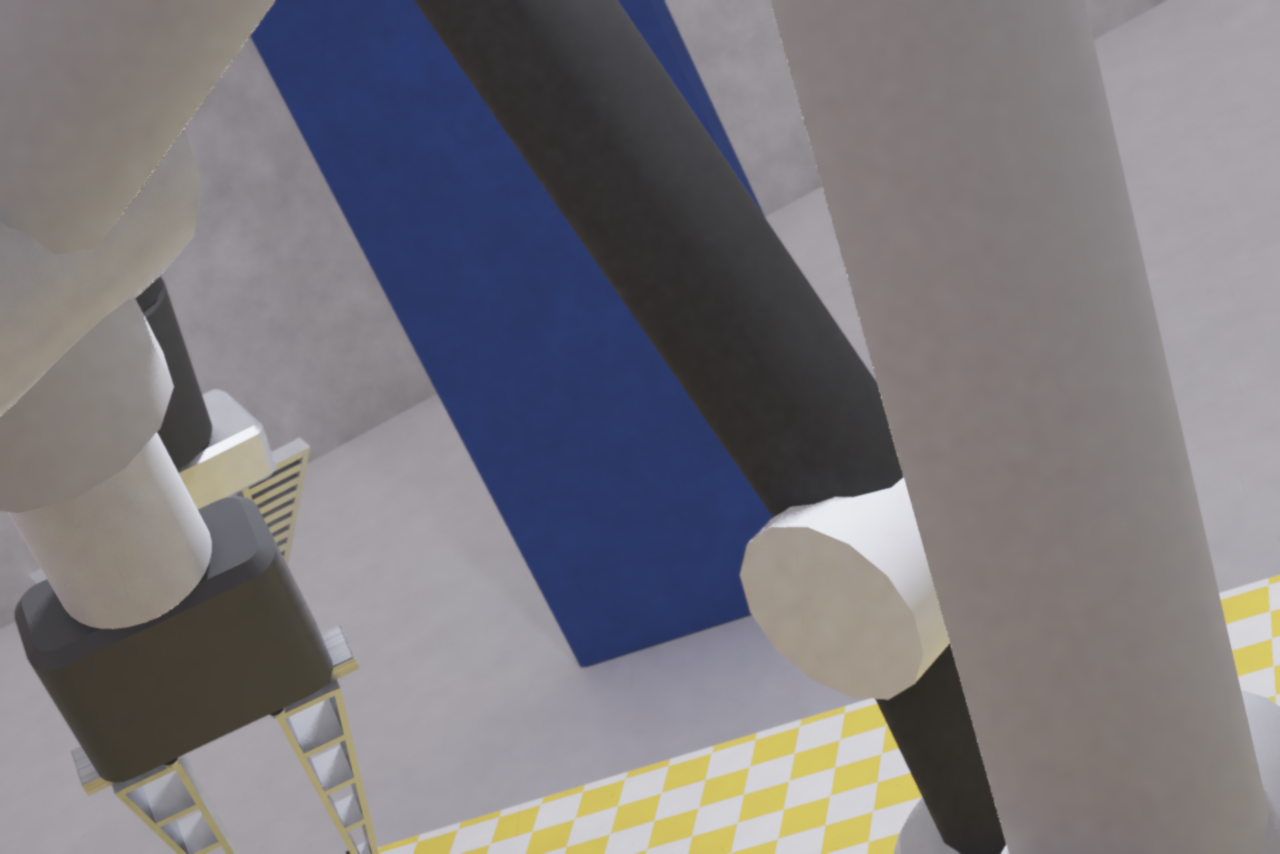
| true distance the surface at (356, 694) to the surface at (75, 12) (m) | 2.586 |
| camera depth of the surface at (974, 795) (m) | 1.057 |
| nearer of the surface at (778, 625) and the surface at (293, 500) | surface at (778, 625) |
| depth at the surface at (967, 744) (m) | 1.047 |
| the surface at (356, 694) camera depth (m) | 3.228 |
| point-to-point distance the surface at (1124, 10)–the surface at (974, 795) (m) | 3.113 |
